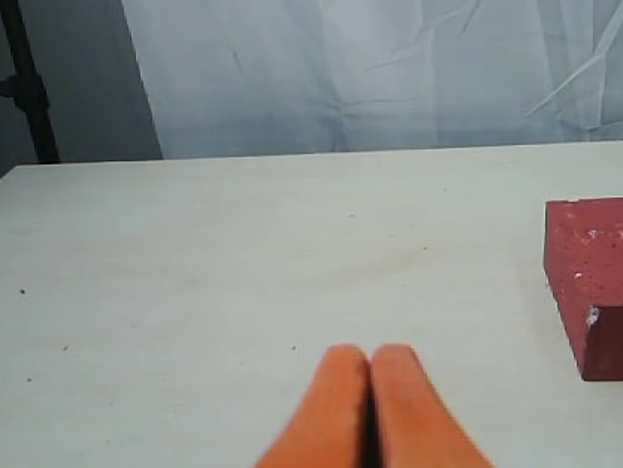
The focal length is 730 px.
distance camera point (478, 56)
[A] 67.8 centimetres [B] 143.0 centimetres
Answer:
[A]
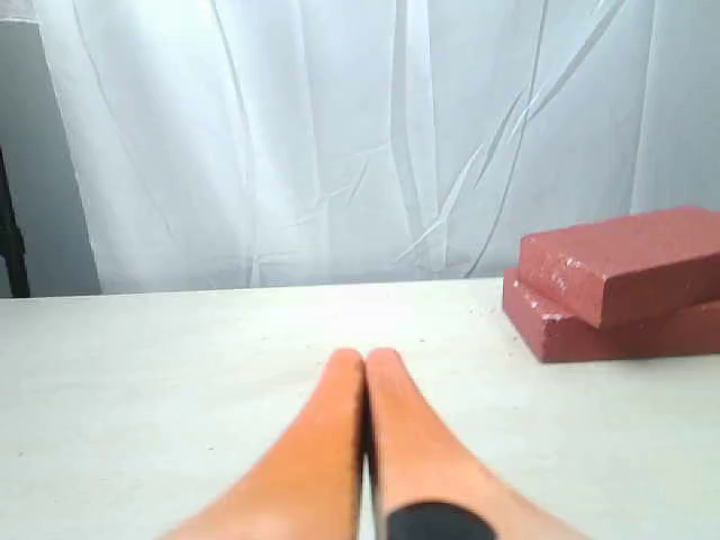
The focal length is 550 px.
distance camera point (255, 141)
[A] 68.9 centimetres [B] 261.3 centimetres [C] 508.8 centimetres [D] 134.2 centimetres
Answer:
[A]
